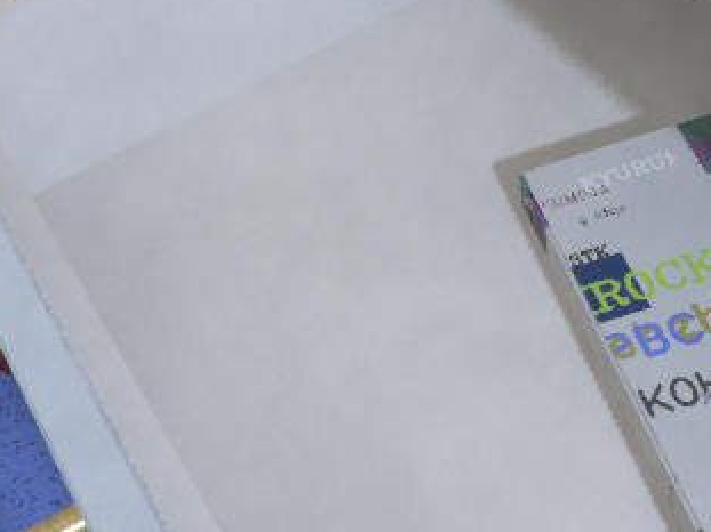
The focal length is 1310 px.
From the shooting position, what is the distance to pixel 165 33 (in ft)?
1.249

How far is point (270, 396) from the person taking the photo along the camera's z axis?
331mm

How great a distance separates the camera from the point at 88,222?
38.2 centimetres

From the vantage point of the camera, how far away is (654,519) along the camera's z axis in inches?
11.50

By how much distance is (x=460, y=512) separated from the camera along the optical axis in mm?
301

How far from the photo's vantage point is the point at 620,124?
371 millimetres

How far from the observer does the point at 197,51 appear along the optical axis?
391mm
